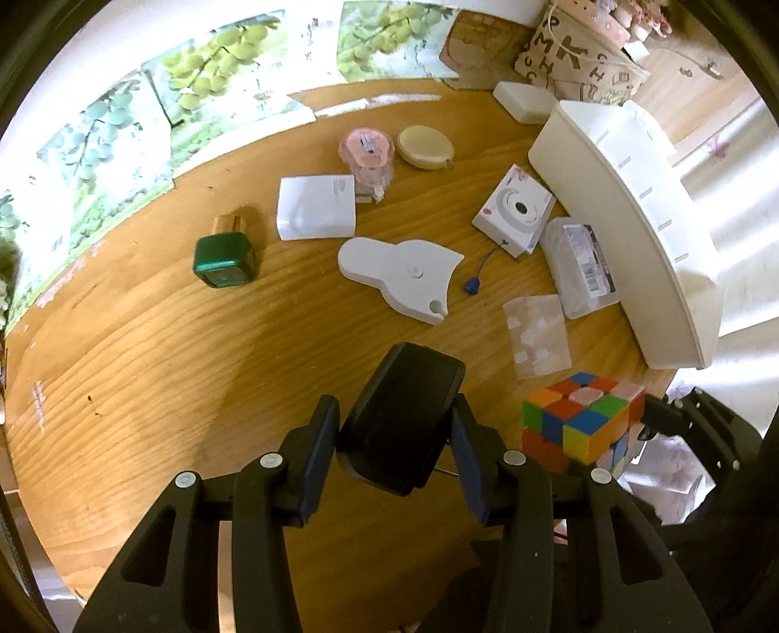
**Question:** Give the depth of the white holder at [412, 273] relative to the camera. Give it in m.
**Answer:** approx. 0.199 metres

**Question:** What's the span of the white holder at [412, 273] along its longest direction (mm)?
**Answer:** approx. 78 millimetres

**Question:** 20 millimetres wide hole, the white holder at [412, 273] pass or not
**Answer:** no

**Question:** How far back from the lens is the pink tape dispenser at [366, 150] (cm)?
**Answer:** approx. 21.9 centimetres

